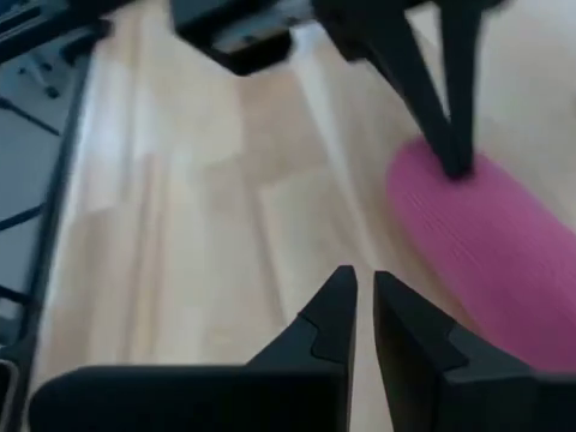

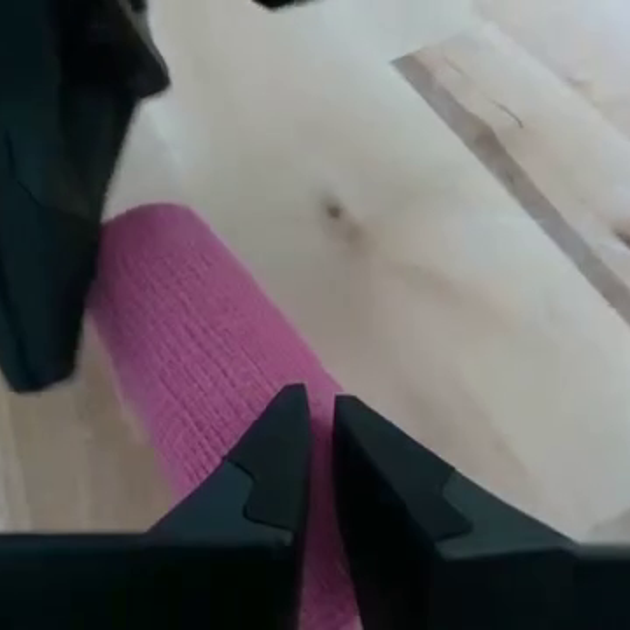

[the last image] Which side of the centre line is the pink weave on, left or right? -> left
